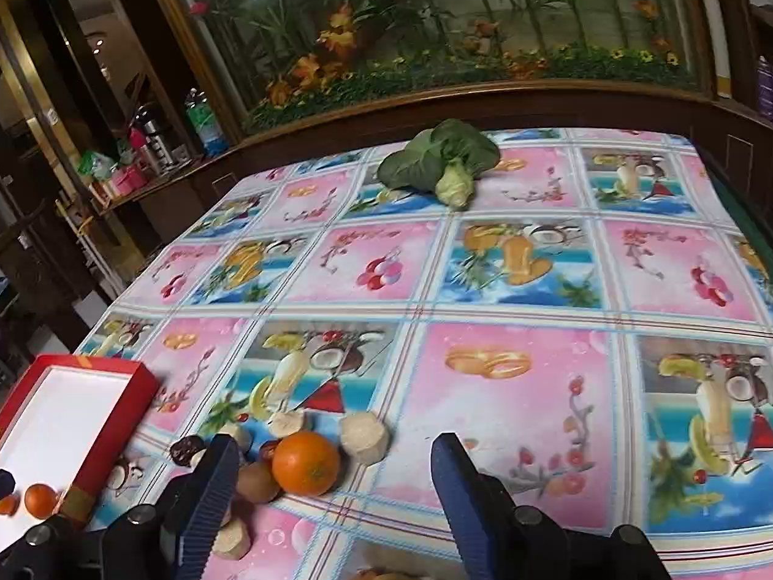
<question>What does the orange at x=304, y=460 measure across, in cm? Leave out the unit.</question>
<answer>3.5</answer>
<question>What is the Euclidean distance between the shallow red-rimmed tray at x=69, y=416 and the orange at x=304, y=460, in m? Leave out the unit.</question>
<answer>0.307</answer>
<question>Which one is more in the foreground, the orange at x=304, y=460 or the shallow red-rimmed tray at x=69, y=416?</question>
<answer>orange</answer>
